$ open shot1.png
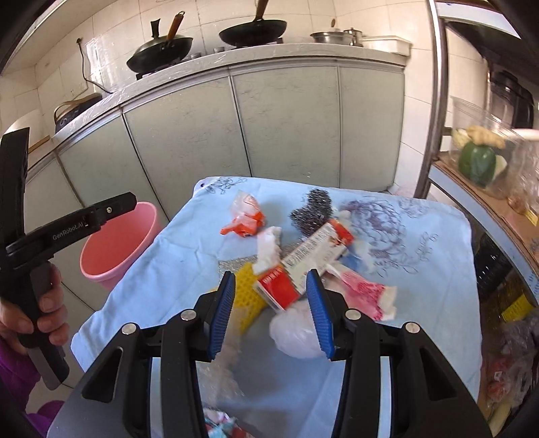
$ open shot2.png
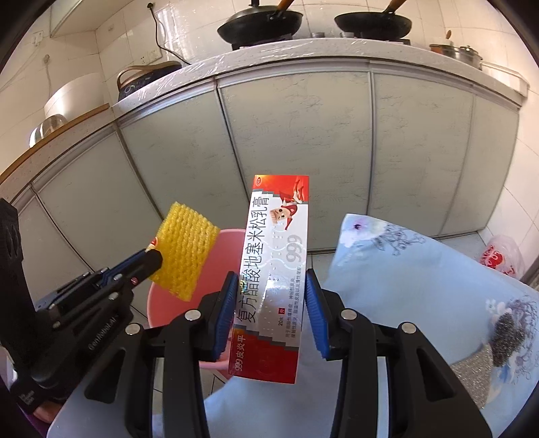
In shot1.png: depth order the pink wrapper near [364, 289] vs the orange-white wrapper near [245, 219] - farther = The orange-white wrapper
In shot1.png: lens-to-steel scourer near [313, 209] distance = 262 millimetres
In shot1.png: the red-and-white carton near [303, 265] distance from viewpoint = 214 millimetres
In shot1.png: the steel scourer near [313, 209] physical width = 36 millimetres
